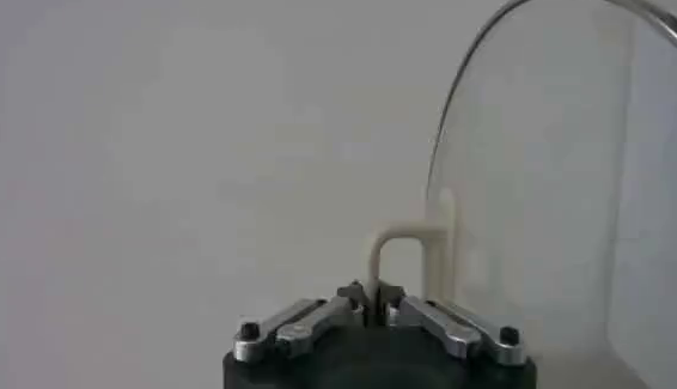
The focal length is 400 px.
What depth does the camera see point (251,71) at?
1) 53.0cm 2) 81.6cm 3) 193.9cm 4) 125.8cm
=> 1
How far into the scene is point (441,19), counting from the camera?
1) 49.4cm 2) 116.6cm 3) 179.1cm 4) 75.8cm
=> 1
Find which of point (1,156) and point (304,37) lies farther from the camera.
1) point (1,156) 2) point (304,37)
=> 1
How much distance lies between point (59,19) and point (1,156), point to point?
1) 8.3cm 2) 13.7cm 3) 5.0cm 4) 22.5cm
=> 4
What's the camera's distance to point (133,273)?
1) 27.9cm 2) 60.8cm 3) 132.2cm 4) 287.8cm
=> 2
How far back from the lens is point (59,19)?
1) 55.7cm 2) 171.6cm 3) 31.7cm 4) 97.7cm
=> 1
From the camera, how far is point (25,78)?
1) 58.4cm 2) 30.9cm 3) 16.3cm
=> 1
